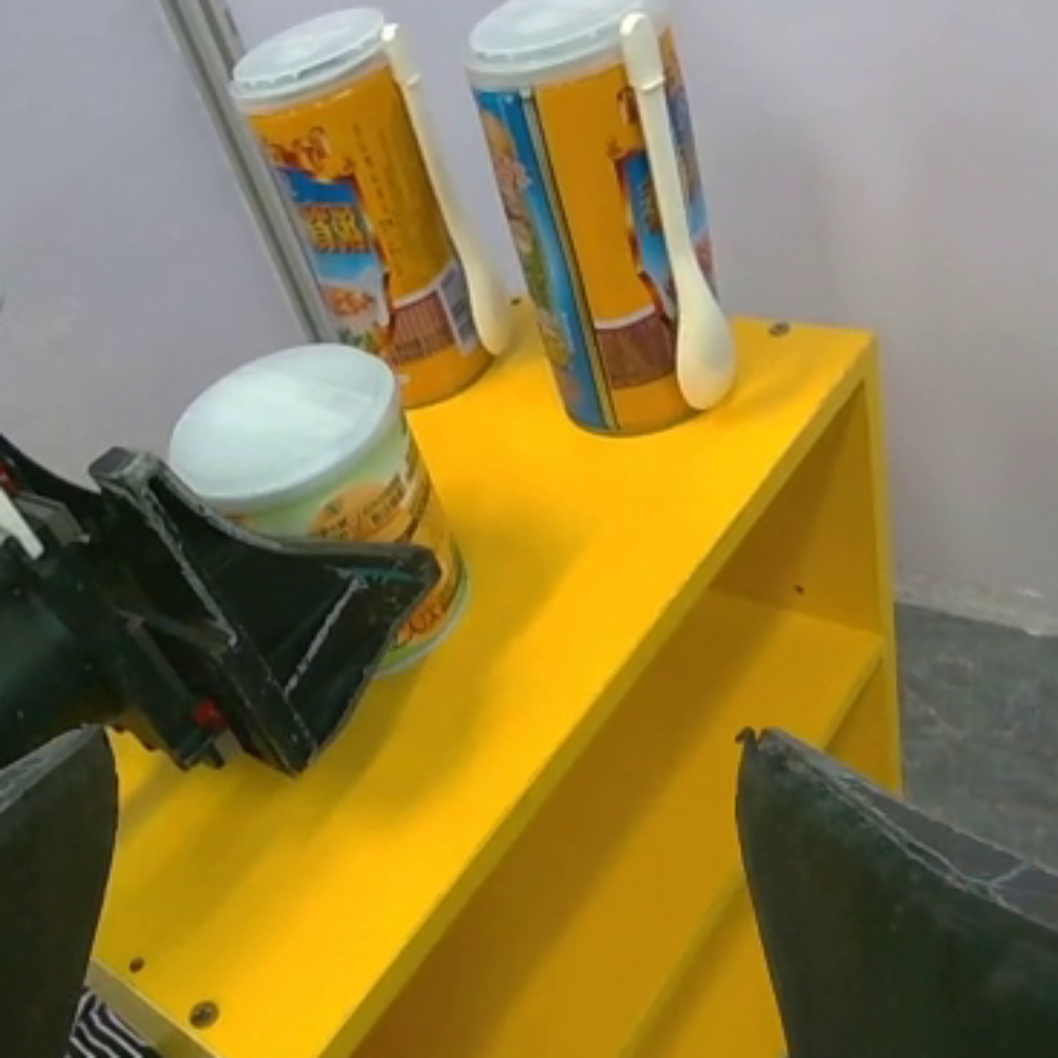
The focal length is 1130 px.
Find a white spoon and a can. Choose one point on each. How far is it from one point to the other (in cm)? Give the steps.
White spoon: pixel (707, 347), depth ≈ 38.8 cm
Can: pixel (315, 87), depth ≈ 39.7 cm
Difference in the image plane ≈ 16.6 cm
Depth difference = 39.7 − 38.8 = 0.9 cm
Straight-line distance = √(difference in the image plane² + depth difference²) = √(16.6² + 0.9²) = 16.6 cm
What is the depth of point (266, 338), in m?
0.940
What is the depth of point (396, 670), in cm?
37.6
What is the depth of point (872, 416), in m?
0.442
